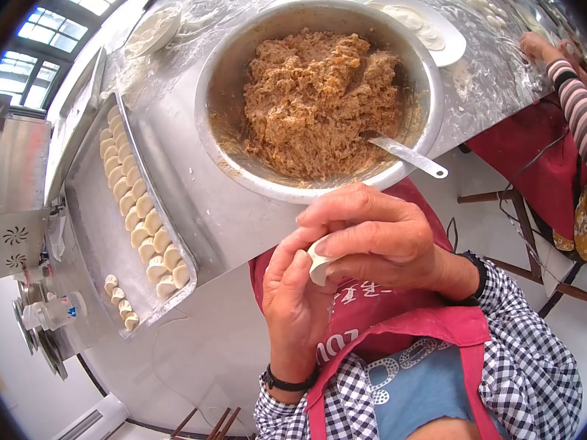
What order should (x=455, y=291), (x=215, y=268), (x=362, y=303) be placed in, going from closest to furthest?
(x=455, y=291) < (x=362, y=303) < (x=215, y=268)

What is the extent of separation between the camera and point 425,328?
0.490ft

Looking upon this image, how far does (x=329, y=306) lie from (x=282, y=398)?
0.152 meters

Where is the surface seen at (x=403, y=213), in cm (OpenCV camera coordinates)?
(7.9, -0.5, 14.7)

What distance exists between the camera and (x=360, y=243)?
141 mm

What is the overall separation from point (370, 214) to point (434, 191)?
2.773 ft

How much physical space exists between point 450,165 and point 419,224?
0.845 metres

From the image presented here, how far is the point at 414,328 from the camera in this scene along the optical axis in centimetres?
15.2

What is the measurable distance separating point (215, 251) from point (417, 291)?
0.290 meters

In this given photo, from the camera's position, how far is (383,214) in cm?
14.8

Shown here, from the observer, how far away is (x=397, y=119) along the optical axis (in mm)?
247

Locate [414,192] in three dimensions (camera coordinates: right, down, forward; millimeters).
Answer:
(213, -51, 354)

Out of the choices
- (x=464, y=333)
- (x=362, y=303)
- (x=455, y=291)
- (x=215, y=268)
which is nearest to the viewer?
(x=464, y=333)

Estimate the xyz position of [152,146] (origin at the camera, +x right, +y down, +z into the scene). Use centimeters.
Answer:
(-27.3, -14.4, 35.8)

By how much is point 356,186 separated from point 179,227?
0.974ft

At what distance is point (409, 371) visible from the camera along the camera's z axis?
0.526 ft

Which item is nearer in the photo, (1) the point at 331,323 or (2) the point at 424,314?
(2) the point at 424,314

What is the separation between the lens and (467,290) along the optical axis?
0.184 metres

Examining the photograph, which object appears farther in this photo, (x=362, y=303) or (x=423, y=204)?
(x=423, y=204)

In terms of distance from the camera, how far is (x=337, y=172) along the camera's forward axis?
0.269m

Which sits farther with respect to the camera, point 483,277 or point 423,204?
point 423,204

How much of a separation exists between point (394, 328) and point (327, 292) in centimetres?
7.5

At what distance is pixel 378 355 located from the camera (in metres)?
0.203
